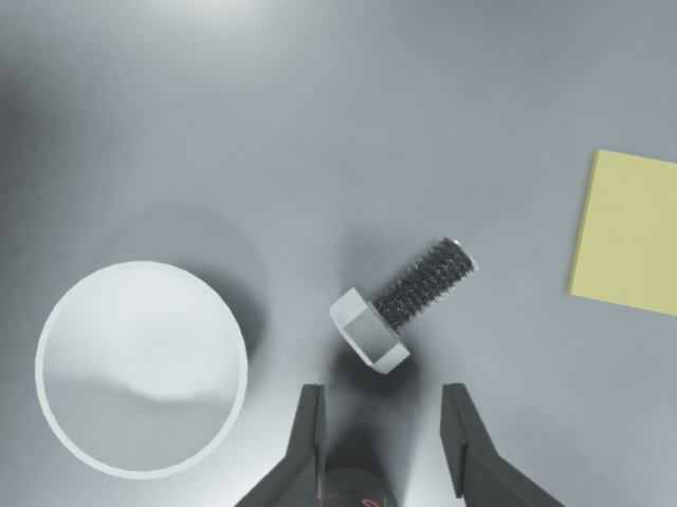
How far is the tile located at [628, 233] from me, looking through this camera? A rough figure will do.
20 cm
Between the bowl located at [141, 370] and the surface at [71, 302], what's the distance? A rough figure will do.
4 cm
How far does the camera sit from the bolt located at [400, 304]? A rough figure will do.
19 cm
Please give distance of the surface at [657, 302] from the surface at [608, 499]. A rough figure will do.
9 cm
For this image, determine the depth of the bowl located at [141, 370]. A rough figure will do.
21 cm
